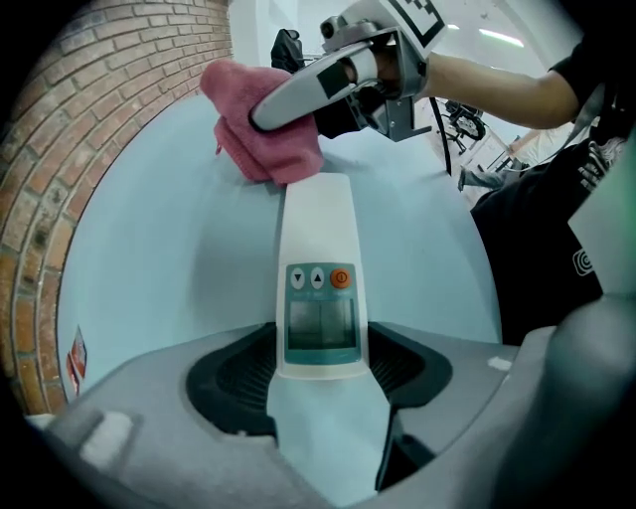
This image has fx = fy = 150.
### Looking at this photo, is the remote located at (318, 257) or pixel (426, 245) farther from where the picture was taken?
Pixel (426, 245).

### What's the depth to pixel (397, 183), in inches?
Roughly 6.4 inches.

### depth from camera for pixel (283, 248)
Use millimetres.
Roughly 113 millimetres.

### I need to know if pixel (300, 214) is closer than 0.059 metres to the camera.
No.

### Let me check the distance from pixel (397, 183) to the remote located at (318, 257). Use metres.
Roughly 0.139 metres.

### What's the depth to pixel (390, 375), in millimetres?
Roughly 60 millimetres.

